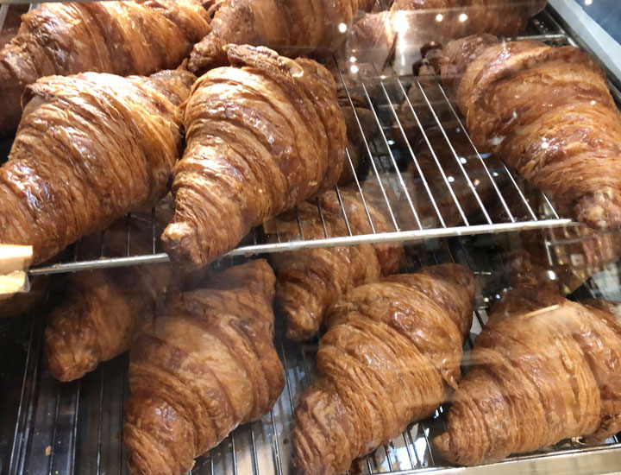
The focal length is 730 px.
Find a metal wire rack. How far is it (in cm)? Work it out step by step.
Location: (397, 170)
Endpoints: (30, 274), (617, 97)
Apparent size = sqrt((617 - 30)**2 + (274 - 97)**2) = 613 px
Physical size ~ 42.8 cm
Distance = focal length * physical size / apparent size = 730 * 42.8 / 613 = 51.0 cm
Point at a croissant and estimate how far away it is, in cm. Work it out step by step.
Location: (252, 150)
Endpoints: (178, 261), (312, 60)
Apparent size = sqrt((312 - 178)**2 + (261 - 60)**2) = 242 px
Physical size ~ 13.7 cm
Distance = focal length * physical size / apparent size = 730 * 13.7 / 242 = 41.3 cm
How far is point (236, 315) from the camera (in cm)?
43.9
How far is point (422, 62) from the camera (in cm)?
53.0
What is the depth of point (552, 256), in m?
0.498
